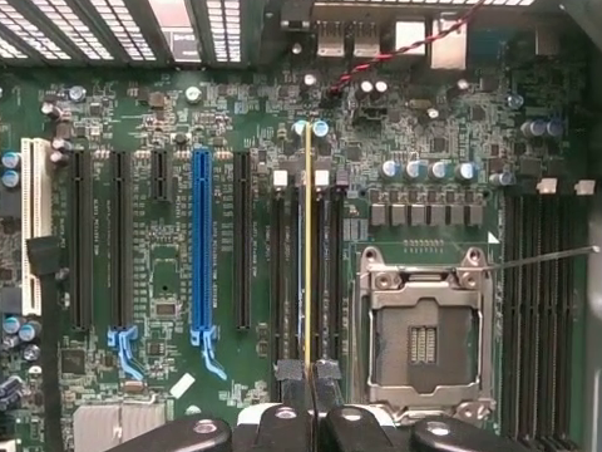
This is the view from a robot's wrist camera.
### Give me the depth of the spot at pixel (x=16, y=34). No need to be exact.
20 centimeters

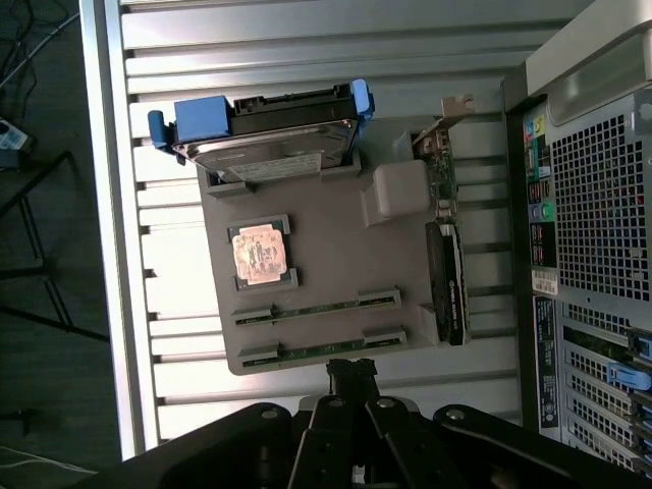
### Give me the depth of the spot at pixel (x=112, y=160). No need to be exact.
36 centimeters

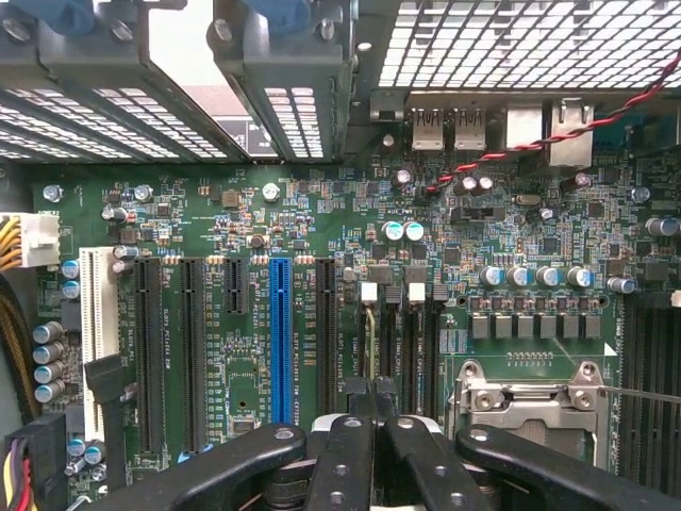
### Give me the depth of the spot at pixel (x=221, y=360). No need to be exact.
20 centimeters

